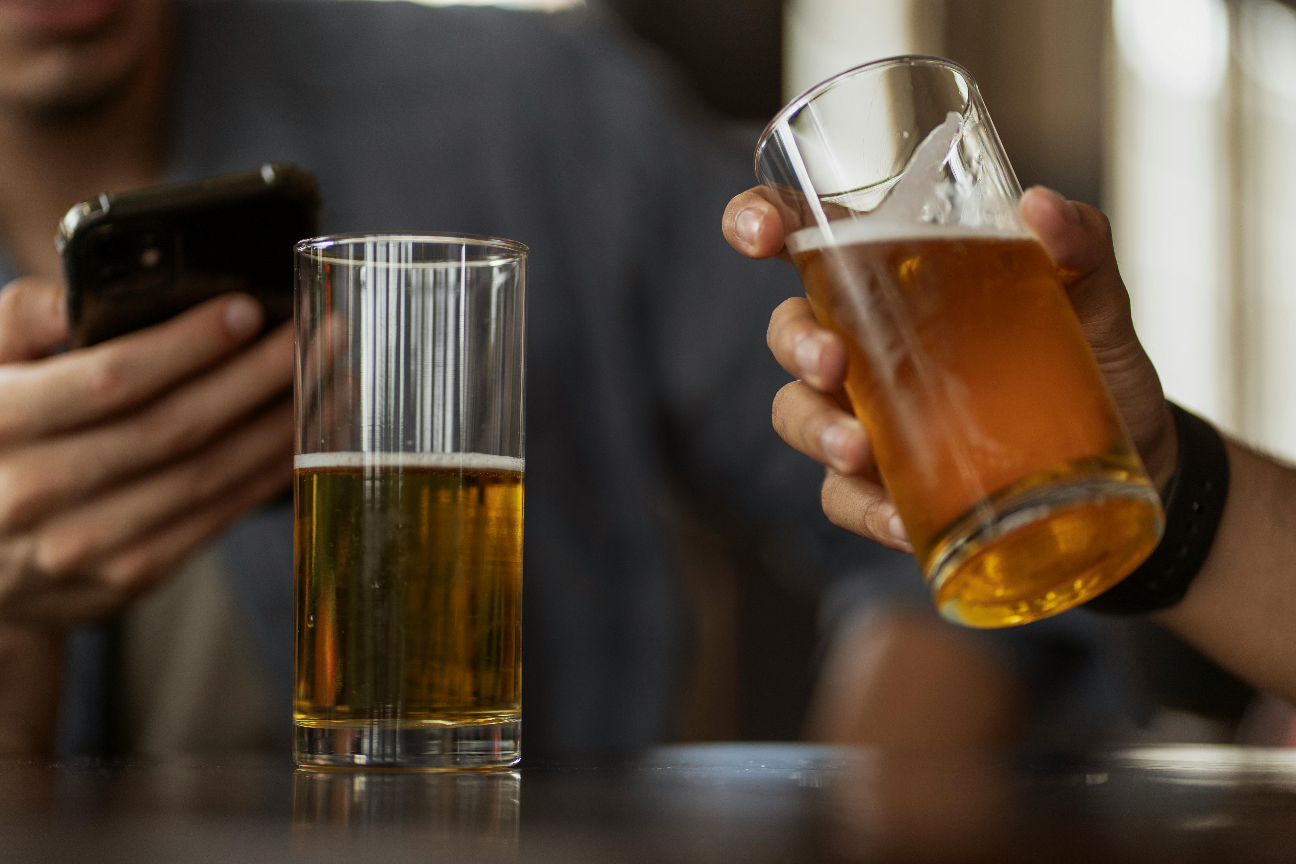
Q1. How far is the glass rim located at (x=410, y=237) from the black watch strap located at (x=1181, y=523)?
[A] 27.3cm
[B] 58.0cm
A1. A

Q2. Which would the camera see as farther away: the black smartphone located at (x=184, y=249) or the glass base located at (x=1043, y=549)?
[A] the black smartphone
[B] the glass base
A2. A

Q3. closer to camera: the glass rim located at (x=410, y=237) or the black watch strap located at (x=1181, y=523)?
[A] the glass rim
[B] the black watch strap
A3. A

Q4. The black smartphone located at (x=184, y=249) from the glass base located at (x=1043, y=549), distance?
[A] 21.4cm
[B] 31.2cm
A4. B

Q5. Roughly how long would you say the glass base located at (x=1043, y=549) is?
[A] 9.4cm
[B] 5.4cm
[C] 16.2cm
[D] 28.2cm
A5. B

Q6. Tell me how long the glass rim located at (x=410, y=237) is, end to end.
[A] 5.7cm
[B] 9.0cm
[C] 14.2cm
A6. A

